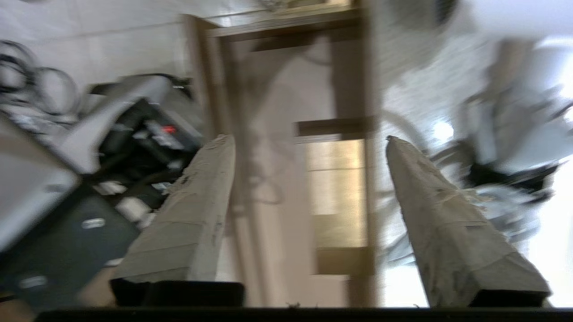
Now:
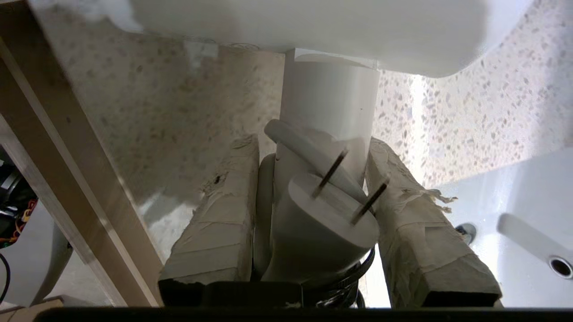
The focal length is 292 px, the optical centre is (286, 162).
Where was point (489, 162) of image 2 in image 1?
out of view
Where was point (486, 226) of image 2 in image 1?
out of view
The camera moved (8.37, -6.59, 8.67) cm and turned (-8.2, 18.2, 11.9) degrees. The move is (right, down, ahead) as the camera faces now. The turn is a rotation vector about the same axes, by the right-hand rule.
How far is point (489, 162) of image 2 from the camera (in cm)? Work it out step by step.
Match in image 1: out of view, so can't triangulate
Depth ≈ 21.5 cm
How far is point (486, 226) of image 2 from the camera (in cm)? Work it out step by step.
Match in image 1: out of view, so can't triangulate
Depth ≈ 43.7 cm
